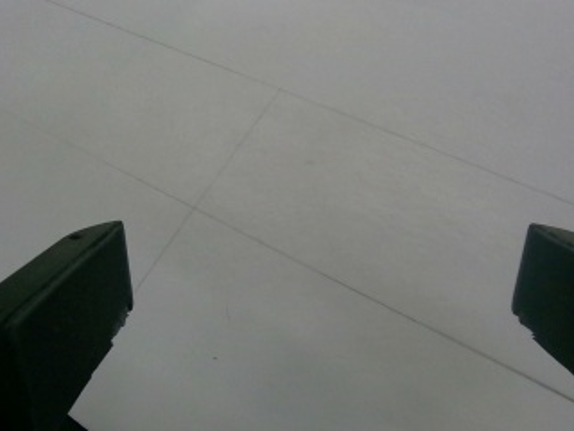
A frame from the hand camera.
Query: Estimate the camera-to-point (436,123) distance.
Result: 225 millimetres
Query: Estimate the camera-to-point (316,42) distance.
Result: 256 millimetres
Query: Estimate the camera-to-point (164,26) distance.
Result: 270 millimetres
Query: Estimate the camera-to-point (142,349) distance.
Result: 178 millimetres
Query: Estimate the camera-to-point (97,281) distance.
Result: 76 millimetres
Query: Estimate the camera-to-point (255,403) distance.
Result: 167 millimetres
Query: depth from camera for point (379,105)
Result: 232 millimetres
